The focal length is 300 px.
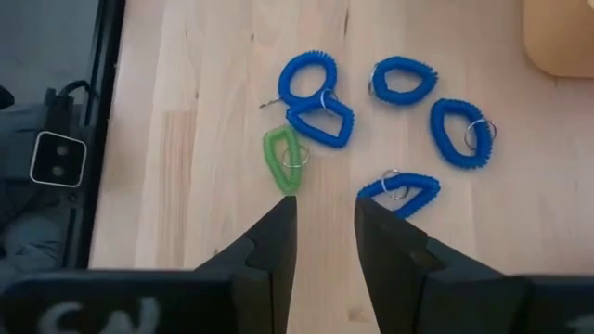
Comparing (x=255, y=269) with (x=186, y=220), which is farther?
(x=186, y=220)

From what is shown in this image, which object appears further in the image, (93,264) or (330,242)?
(93,264)

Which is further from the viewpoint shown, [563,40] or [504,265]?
[504,265]

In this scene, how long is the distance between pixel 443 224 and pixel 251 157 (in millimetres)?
168

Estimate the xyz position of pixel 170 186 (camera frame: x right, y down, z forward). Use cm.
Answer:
(-11.6, 1.8, 27.6)

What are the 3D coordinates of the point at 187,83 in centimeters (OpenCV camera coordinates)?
(-10.6, -8.2, 29.6)

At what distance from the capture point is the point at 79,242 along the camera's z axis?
275 mm

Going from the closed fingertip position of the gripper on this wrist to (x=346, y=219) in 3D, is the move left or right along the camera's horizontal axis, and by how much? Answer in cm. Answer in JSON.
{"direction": "right", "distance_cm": 3.1}

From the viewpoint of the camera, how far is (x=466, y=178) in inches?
9.46

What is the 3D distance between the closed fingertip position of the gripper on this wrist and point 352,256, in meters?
0.146

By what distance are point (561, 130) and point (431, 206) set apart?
4.68 inches

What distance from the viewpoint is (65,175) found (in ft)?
0.842

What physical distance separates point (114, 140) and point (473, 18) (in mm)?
354

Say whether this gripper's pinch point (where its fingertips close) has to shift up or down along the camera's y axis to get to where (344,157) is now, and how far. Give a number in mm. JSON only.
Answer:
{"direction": "up", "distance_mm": 27}

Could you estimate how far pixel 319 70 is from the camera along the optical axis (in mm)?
269

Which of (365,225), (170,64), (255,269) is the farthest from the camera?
(170,64)

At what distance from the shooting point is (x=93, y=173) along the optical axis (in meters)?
0.287

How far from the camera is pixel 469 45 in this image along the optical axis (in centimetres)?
26.0

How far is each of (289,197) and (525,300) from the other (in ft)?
0.304

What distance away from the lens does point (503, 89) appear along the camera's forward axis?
0.249 meters

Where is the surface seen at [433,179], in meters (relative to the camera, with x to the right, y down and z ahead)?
(0.108, 0.009, 0.235)

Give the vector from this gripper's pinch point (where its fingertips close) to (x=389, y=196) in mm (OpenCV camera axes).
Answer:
(64, 5, 134)

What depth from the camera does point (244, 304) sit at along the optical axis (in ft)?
0.148

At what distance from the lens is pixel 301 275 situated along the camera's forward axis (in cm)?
24.4

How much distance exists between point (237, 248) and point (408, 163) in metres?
0.208

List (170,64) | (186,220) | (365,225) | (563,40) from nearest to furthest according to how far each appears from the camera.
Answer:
(365,225) → (563,40) → (186,220) → (170,64)

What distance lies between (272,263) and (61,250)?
306mm
